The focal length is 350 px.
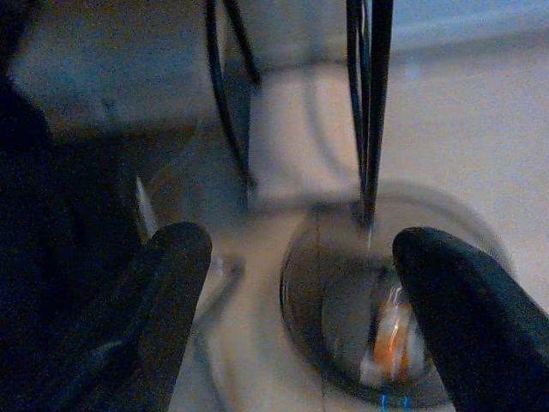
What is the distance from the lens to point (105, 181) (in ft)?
1.085

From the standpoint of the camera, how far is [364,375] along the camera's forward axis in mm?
548

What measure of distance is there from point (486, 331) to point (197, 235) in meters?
0.068

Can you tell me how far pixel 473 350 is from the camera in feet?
0.209

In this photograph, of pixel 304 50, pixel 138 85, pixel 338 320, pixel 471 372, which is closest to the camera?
pixel 471 372

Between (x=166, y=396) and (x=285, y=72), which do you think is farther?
(x=285, y=72)

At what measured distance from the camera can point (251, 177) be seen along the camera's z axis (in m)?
0.709

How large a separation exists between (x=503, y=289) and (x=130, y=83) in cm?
51.0

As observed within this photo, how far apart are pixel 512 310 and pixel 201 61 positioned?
0.468 meters

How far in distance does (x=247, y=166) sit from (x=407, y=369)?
47.2 cm

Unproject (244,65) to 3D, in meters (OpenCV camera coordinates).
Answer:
(-0.074, -0.320, 0.798)

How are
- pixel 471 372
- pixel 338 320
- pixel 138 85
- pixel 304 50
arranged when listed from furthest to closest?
pixel 304 50, pixel 338 320, pixel 138 85, pixel 471 372

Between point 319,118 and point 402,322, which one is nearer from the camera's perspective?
point 402,322

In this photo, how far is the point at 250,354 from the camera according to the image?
24.69 inches

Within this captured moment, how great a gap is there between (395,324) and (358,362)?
86mm

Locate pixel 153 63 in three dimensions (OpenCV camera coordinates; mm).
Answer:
(-165, -191, 467)

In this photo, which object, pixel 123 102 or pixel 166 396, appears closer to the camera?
pixel 166 396

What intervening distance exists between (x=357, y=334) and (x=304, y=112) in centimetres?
46.2

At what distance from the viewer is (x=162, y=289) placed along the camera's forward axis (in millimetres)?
68

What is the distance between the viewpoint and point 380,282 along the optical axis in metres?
0.601

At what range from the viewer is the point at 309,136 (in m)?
0.726

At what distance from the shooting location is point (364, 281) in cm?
61.0

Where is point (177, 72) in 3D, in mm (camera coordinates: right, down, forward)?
(-130, -174, 456)
